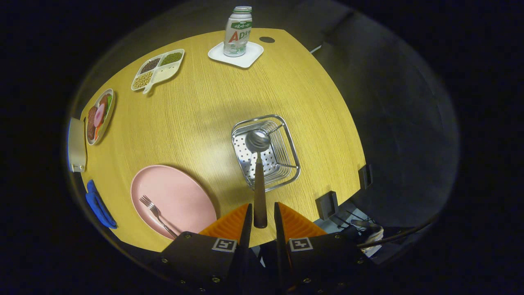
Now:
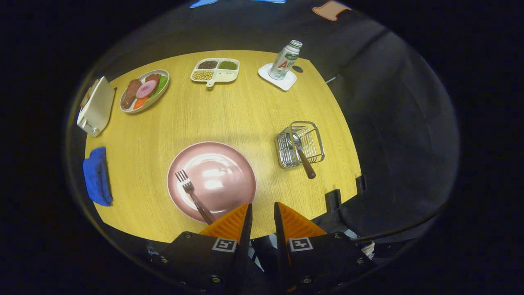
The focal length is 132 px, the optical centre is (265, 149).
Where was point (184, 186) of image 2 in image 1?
[151, 209]
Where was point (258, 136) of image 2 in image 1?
[210, 140]
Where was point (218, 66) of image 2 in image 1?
[160, 63]
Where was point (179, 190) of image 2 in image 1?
[149, 213]
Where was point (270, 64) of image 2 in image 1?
[227, 40]
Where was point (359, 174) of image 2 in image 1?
[363, 164]
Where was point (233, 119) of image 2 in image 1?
[177, 125]
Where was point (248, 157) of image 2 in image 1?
[200, 171]
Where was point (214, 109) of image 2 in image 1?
[157, 117]
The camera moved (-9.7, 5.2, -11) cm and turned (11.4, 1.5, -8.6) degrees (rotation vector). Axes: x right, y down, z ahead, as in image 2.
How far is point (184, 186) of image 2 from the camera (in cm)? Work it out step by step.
Match in image 1: (151, 209)
Lens distortion: too large to triangulate
Estimated depth ≈ 24.6 cm
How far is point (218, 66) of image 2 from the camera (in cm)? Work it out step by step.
Match in image 1: (160, 63)
Lens distortion: too large to triangulate
Estimated depth ≈ 34.6 cm
